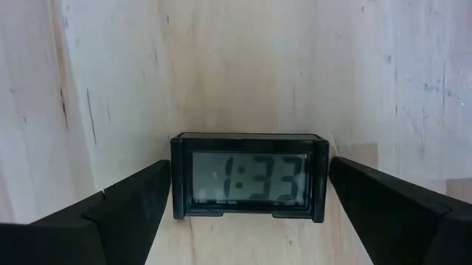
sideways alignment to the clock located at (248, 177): 0.5 cm to the left.
